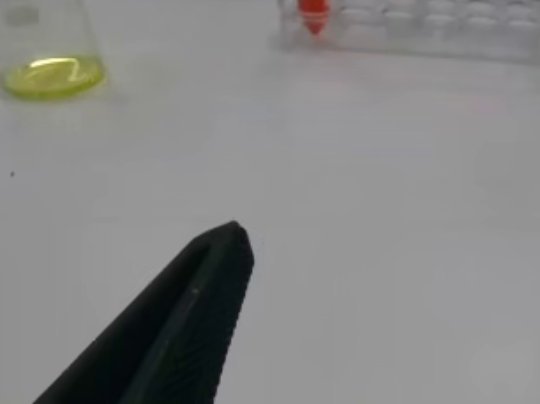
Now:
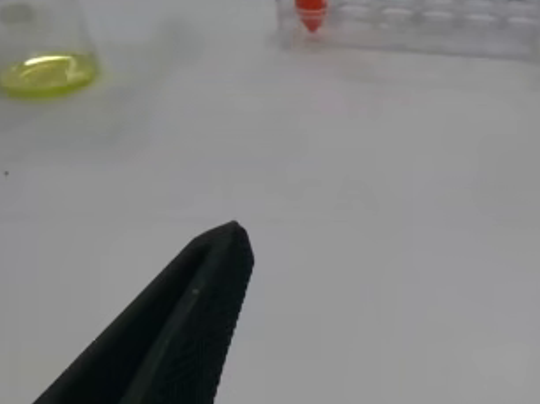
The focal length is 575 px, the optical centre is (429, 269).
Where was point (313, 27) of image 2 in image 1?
[315, 30]
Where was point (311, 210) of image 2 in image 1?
[314, 211]
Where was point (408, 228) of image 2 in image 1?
[410, 229]
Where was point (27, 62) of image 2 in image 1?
[32, 64]
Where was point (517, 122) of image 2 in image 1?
[518, 125]
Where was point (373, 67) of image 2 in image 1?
[375, 70]
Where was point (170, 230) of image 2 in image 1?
[174, 230]
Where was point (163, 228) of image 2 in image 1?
[167, 228]
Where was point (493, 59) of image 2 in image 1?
[494, 62]
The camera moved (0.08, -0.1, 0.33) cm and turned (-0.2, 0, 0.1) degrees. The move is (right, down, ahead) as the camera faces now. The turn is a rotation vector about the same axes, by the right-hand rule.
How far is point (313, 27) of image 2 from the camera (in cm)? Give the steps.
Match in image 1: (315, 30)
Lens distortion: small
With the camera's turn undone = (315, 30) rotated by (0.2, 0, -0.1) degrees = (314, 28)
Parallax in x = 314 - 313 = 1 px, too small to triangulate
Depth ≈ 49.9 cm
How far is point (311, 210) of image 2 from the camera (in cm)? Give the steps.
Match in image 1: (314, 211)
Lens distortion: small
With the camera's turn undone = (314, 211) rotated by (0.2, 0, -0.1) degrees = (314, 209)
Parallax in x = 314 - 311 = 3 px, too small to triangulate
Depth ≈ 34.4 cm
